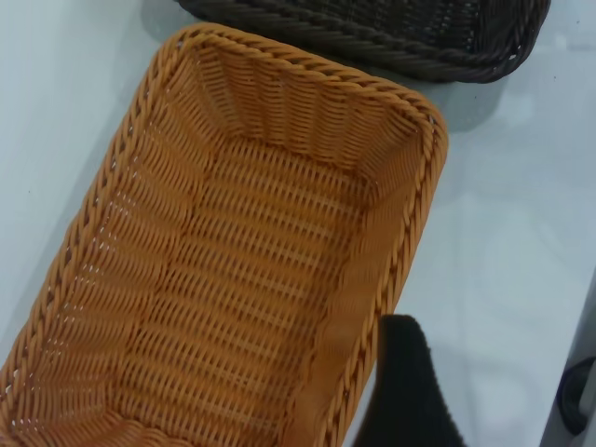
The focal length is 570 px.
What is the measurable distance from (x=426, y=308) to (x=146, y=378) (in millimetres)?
209

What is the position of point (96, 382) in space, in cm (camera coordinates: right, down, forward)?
(-14.2, 10.4, 39.5)

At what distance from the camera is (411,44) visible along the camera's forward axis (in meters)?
0.393

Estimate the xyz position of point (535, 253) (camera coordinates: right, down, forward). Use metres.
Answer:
(0.172, 0.017, 0.429)

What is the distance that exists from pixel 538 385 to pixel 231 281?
231mm

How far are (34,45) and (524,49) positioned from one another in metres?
0.398

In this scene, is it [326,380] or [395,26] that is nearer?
[326,380]

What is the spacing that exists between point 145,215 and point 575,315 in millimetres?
315

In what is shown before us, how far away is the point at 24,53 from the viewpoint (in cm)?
49.6

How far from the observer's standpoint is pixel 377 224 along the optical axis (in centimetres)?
38.8

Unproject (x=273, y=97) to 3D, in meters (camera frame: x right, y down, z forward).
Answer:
(-0.021, -0.091, 0.391)

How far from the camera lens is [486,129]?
0.454 meters

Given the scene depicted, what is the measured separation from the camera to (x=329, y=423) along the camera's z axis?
1.004 ft

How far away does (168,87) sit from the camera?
0.373 metres

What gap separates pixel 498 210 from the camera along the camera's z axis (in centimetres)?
43.8

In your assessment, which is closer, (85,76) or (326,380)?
(326,380)

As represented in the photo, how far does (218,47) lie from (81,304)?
0.184 meters

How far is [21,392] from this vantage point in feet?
1.082

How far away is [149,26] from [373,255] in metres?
0.291

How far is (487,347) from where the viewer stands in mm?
416
